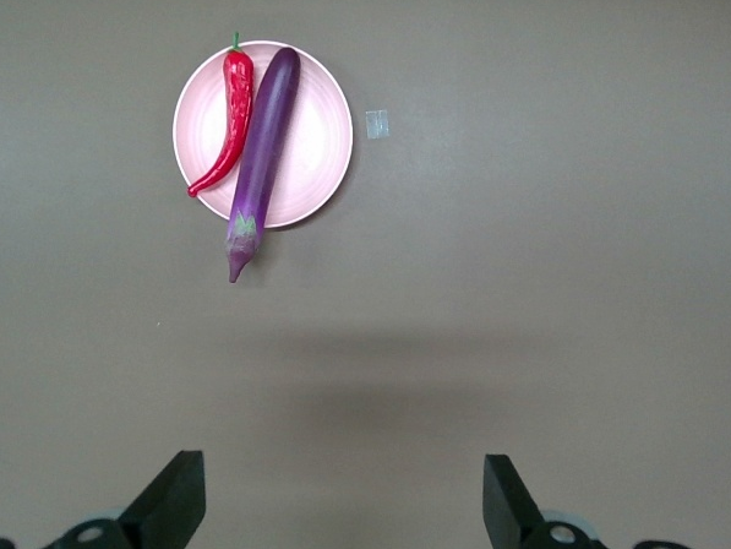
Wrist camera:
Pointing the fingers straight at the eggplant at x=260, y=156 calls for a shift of eleven centimetres left and seventeen centimetres up.
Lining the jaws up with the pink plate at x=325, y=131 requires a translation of five centimetres left and twenty centimetres up.
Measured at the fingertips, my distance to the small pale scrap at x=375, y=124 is forty-four centimetres.
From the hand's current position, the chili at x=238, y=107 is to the left.
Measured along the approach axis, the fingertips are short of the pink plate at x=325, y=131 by thirty-eight centimetres.
